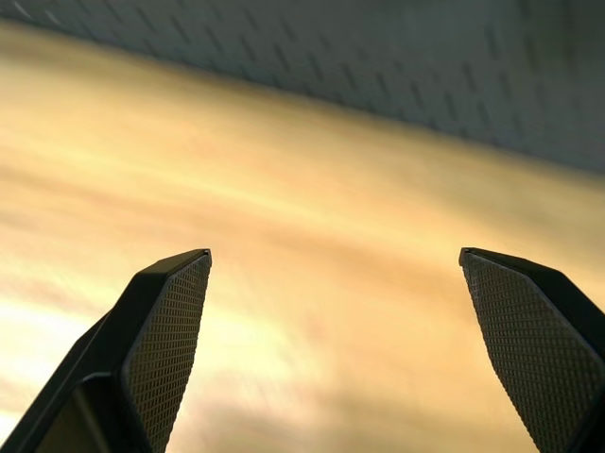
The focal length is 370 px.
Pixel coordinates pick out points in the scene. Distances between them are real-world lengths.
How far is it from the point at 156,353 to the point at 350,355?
0.144m

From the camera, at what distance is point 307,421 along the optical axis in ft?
0.575

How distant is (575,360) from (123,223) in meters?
0.215

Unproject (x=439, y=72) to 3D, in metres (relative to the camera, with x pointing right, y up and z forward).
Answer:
(0.110, 0.120, 0.290)

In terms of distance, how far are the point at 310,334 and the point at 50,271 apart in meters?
0.141

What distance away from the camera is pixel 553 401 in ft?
0.217

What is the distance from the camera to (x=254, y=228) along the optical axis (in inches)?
8.94

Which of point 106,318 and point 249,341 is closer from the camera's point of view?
point 106,318

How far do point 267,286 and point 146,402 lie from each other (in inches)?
5.73

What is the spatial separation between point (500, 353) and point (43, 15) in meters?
0.379

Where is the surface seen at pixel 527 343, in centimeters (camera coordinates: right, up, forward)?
(4.6, -2.4, 7.4)

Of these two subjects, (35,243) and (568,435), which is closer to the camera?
(568,435)

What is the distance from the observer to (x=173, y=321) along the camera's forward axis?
0.075m

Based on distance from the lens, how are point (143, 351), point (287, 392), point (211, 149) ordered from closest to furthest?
point (143, 351) < point (287, 392) < point (211, 149)

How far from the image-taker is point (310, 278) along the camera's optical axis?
0.702 ft

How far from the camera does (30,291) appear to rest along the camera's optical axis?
0.617ft

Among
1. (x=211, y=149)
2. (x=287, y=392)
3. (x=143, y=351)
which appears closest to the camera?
(x=143, y=351)

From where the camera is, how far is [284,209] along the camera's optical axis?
0.237m

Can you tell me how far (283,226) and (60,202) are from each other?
13.1cm

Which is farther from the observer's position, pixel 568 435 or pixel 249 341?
pixel 249 341

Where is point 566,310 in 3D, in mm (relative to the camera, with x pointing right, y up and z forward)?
(47, -15, 65)

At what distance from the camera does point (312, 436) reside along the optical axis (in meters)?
0.172

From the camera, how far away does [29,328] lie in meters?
0.180
